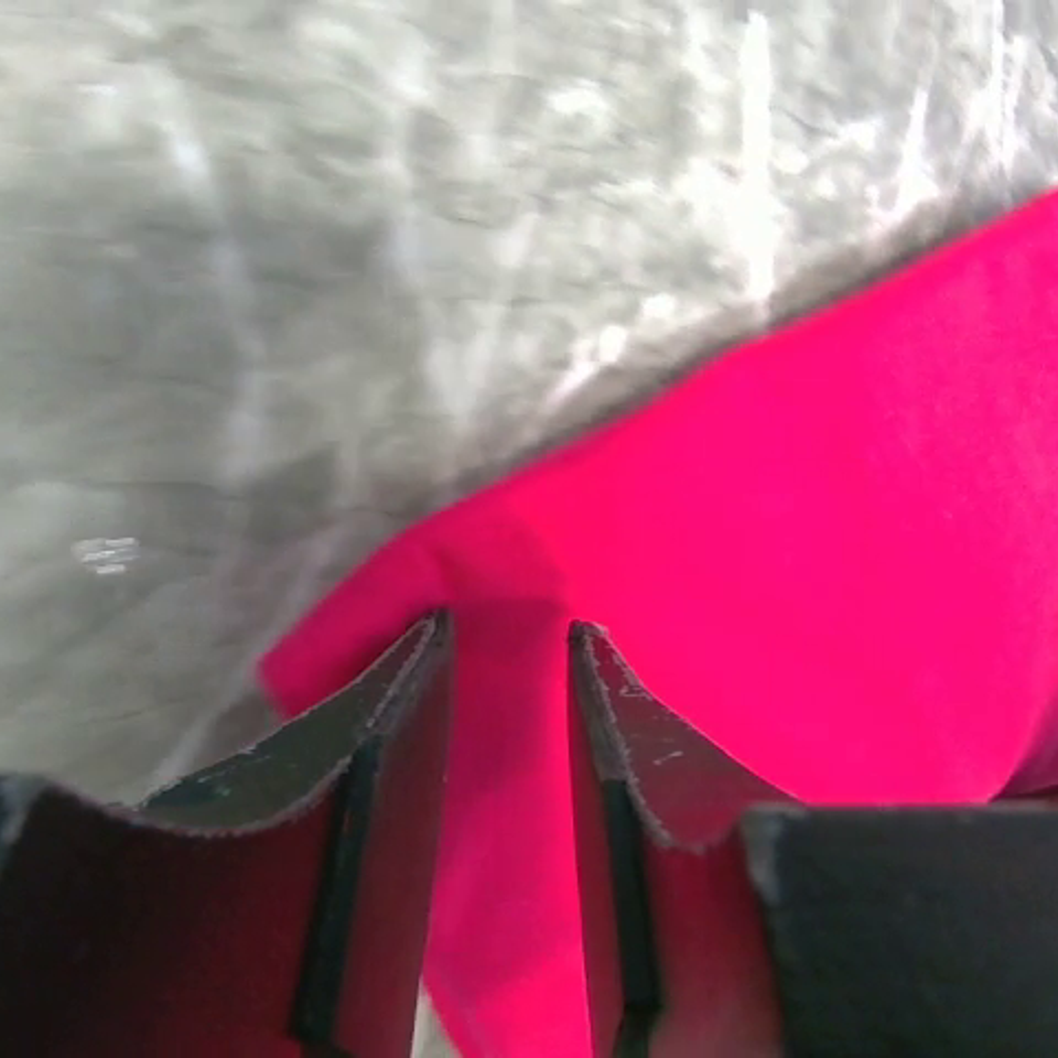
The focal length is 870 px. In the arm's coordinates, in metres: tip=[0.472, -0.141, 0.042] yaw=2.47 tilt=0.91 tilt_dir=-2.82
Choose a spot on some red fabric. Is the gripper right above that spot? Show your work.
Red fabric: at (851, 545)
Going straight down, the gripper lands at: (454, 613)
Gap right in the image ≈ 0.112 m
Gap up in the image ≈ 0.004 m
Image right, in the arm's axes = (cos(yaw), sin(yaw)) = (cos(2.47), sin(2.47)) = (-0.783, 0.622)
Image up, in the arm's axes = (-sin(yaw), cos(yaw)) = (-0.622, -0.783)
Move = gap right × image right + gap up × image up = 0.112 × (-0.783, 0.622) + 0.004 × (-0.622, -0.783) = (-0.090, 0.067) m
Goal = tip + move = (0.472, -0.141) + (-0.090, 0.067) = (0.382, -0.074) m
Distance to move = √((-0.090)² + 0.067²) = 0.112 m
Lined up (within 0.02 m)? 0.112 ≥ 0.02, so no
